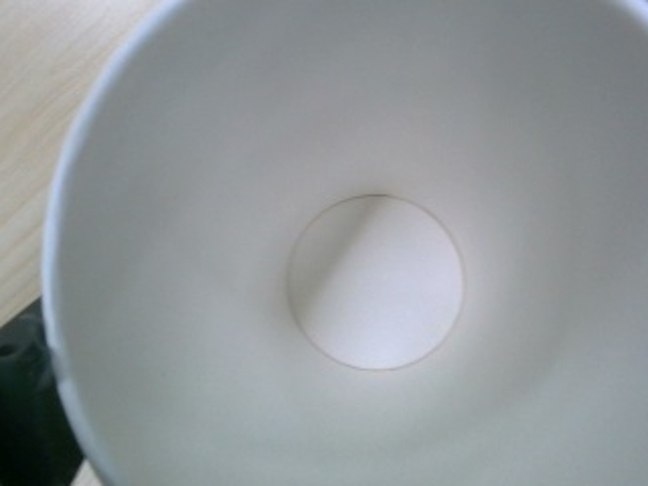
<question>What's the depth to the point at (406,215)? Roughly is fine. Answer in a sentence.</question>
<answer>Seen from the camera, the point at (406,215) lies at a depth of 15 cm.</answer>
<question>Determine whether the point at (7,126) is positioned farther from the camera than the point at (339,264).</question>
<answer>Yes.</answer>
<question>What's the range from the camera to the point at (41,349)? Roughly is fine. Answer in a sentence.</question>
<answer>Relative to the camera, the point at (41,349) sits at a depth of 6 cm.</answer>
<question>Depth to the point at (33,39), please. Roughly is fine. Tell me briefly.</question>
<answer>The camera depth at the point at (33,39) is 21 cm.</answer>
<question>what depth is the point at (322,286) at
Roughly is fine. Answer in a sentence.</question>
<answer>From the viewpoint of this photo, the point at (322,286) is 14 cm away.</answer>
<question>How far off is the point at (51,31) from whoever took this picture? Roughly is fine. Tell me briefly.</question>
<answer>The point at (51,31) sits 21 cm from the camera.</answer>
